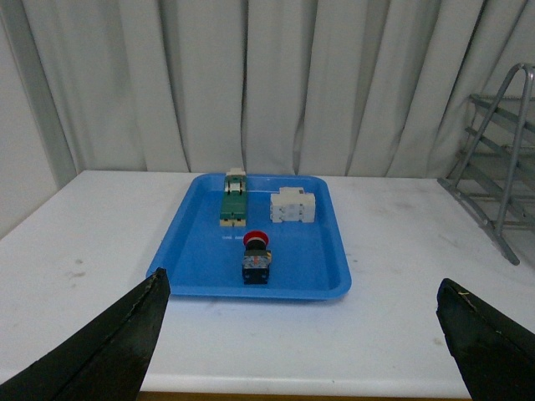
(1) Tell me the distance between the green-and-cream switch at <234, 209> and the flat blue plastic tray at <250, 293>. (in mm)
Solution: The distance is about 193 millimeters.
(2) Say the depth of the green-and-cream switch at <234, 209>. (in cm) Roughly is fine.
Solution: Depth: 57 centimeters.
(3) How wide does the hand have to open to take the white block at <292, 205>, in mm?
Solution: It's about 79 millimeters across.
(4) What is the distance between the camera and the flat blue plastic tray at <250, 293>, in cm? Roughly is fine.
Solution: The flat blue plastic tray at <250, 293> sits about 41 centimeters away.
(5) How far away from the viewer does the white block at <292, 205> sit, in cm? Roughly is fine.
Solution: Approximately 58 centimeters.
